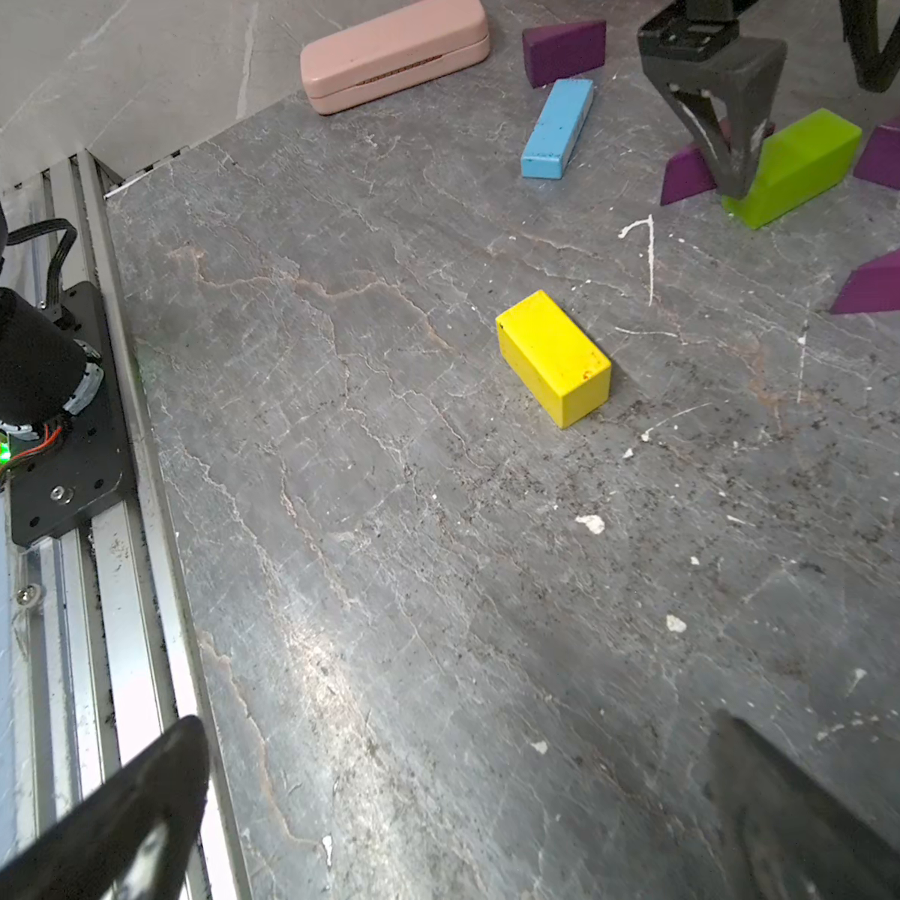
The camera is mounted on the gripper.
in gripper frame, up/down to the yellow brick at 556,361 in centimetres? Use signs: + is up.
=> +1.6
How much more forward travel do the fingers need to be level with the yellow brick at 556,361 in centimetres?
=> 17.2
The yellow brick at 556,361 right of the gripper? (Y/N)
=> Y
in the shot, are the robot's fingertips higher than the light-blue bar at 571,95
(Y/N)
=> N
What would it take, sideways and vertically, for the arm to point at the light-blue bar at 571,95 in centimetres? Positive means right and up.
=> +7.1, +13.9
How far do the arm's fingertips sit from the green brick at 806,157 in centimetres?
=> 32.2
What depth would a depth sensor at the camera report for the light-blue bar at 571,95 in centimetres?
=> 36.3
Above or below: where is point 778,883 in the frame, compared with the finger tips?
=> below
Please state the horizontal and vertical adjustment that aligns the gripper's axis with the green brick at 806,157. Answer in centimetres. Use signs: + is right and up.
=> +18.0, +9.8
